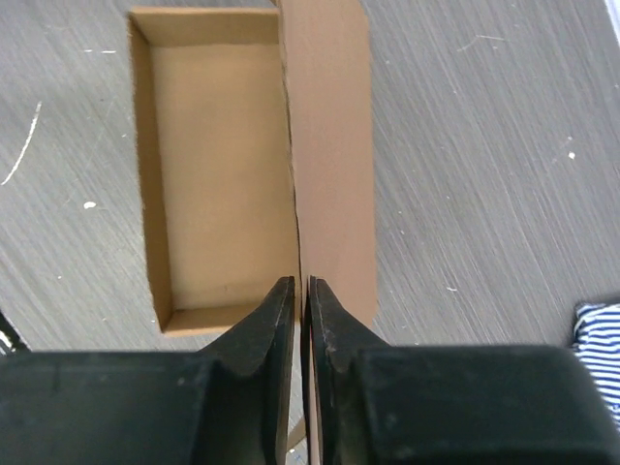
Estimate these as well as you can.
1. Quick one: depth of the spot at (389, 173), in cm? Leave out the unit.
39.6
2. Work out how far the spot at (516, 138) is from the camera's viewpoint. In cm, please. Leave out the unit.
41.9
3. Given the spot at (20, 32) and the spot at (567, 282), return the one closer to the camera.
spot at (20, 32)
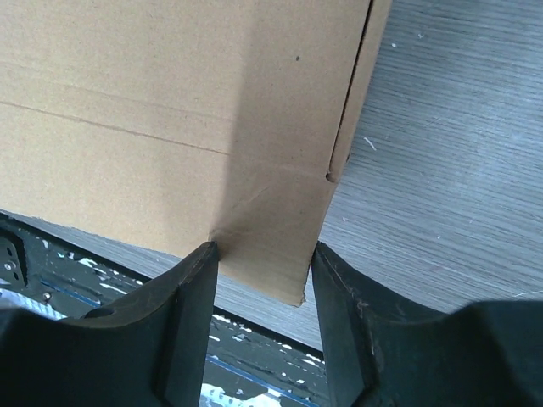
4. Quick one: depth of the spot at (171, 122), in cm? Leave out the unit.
12.9
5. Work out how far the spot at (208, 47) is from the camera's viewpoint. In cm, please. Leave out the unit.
11.4
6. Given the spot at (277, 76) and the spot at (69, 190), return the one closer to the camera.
spot at (277, 76)
